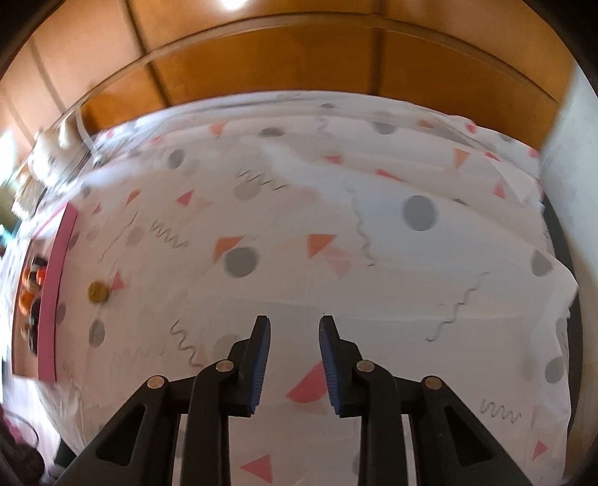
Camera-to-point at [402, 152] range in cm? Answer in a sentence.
The depth of the point at [402, 152] is 22.2cm.

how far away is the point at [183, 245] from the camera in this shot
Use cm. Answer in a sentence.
From the lens, the point at [183, 245] is about 21.3cm away.

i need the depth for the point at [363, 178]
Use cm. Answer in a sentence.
The image puts the point at [363, 178] at a depth of 19.3cm.

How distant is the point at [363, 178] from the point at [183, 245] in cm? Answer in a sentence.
distance from the point at [183, 245] to the point at [363, 178] is roughly 18.6cm

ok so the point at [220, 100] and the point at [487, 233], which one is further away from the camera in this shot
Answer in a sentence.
Measured from the camera, the farther of the point at [220, 100] and the point at [487, 233] is the point at [220, 100].

